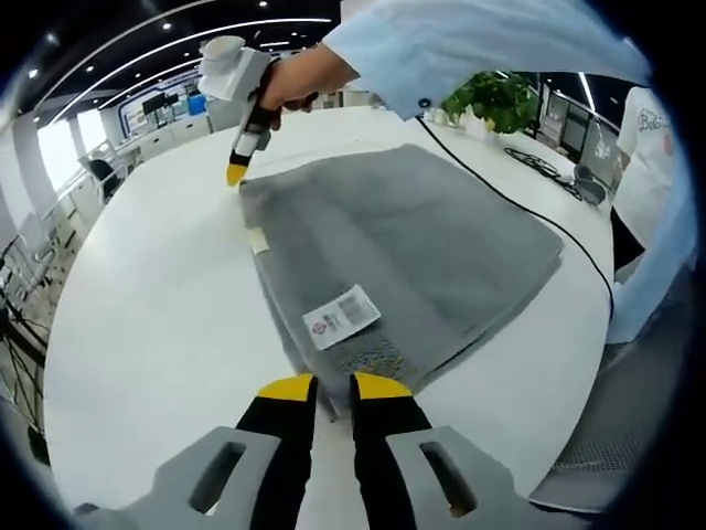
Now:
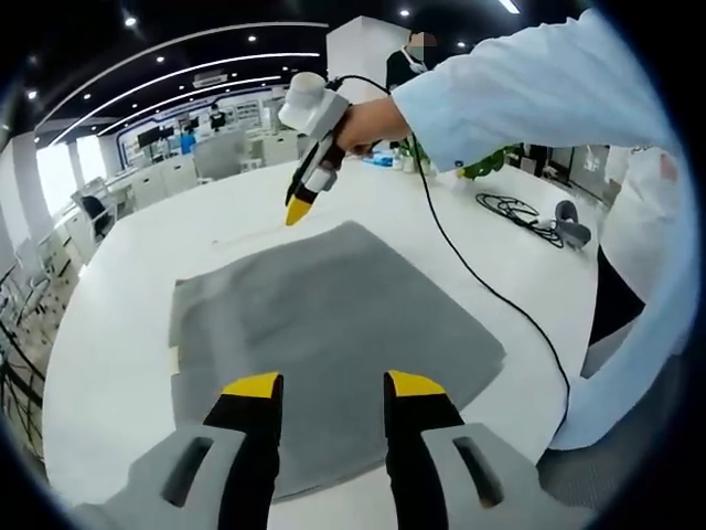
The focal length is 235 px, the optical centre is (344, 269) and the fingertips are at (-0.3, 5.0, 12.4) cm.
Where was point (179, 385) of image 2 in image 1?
[271, 262]
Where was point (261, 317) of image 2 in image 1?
[354, 202]
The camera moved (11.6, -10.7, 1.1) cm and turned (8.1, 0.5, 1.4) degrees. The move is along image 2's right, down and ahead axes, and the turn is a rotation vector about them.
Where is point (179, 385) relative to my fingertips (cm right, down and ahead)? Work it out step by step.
In image 1: (271, 262)
Lens distortion: too large to triangulate
Depth ≈ 19.2 cm
Right of the camera ≈ -18.7 cm
Down from the camera ≈ 13.2 cm
Offset = (right, down, depth) - fingertips = (-18.7, 13.2, 19.2) - (-0.3, 5.0, 12.4) = (-18.4, 8.2, 6.8) cm
Between the fingers? no
